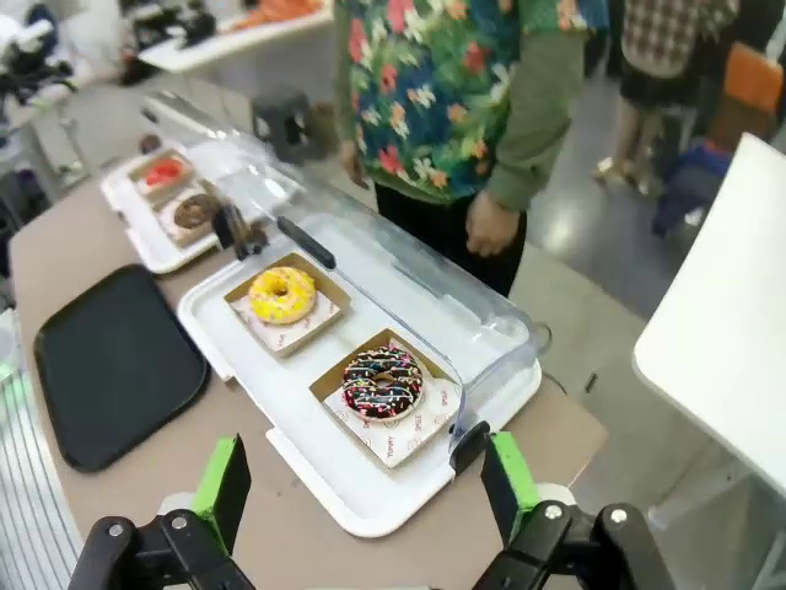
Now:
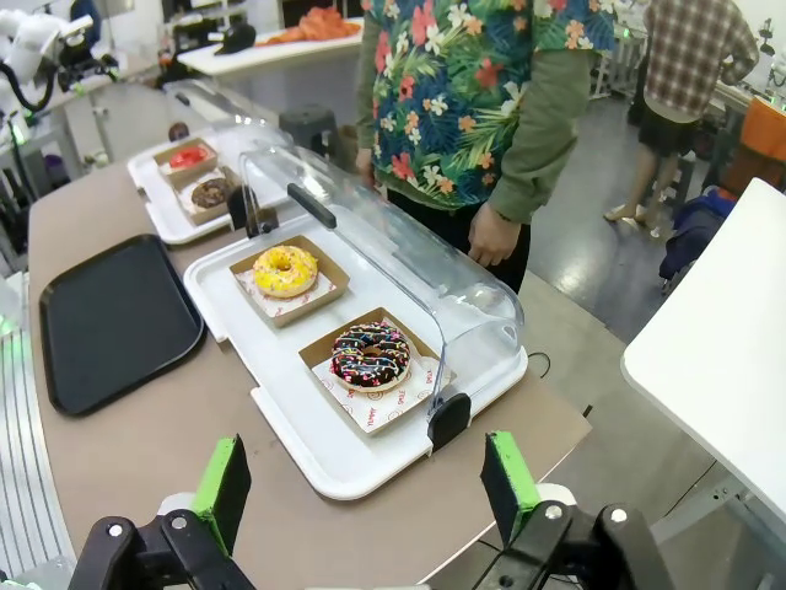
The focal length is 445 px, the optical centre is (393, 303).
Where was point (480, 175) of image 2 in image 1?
[474, 164]
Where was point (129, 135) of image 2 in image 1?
[103, 139]
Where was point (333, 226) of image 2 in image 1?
[333, 266]
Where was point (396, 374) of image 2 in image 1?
[411, 402]
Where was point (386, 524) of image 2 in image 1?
[418, 553]
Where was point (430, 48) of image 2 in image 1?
[410, 35]
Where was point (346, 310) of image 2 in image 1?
[351, 330]
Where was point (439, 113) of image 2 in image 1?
[426, 105]
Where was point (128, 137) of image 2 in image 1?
[101, 141]
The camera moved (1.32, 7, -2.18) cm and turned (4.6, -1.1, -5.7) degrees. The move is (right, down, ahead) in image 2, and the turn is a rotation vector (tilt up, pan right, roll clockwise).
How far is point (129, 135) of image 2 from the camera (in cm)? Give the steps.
Same point in image 1: (103, 139)
Lens distortion: too large to triangulate
Depth by eye ~ 338.7 cm
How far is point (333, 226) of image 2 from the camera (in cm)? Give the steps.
Same point in image 1: (333, 266)
Lens distortion: small
Corrected for the turn = (333, 266) rotated by (-4.6, 1.1, 5.7) degrees = (344, 296)
Disparity in y = 296 - 226 = 70 px
Pixels from centre = 296 - 303 = -7 px
Depth = (focal length * move down - pixels from centre * move ahead) / disparity = (445 * 7 - (-7) * (-2.18)) / 70 = (3115 - 15.26) / 70 = 3099.74 / 70 = 44.3 cm
